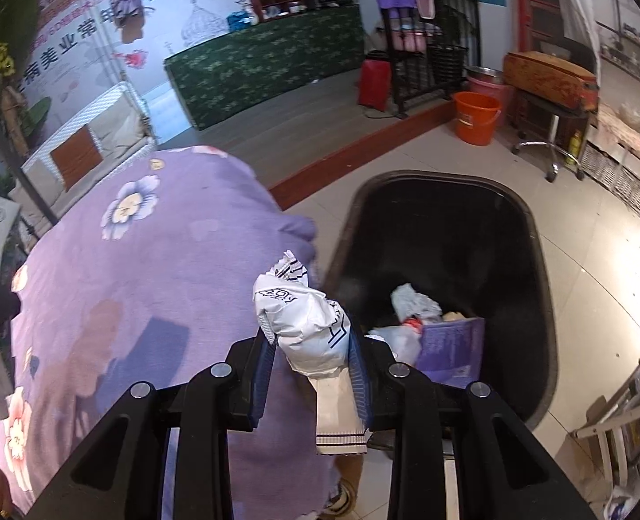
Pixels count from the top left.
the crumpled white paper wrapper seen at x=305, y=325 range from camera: 4.1 inches.
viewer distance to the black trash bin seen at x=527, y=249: 8.7 inches.
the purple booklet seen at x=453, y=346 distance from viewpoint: 13.3 inches.
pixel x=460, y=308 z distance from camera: 17.3 inches.
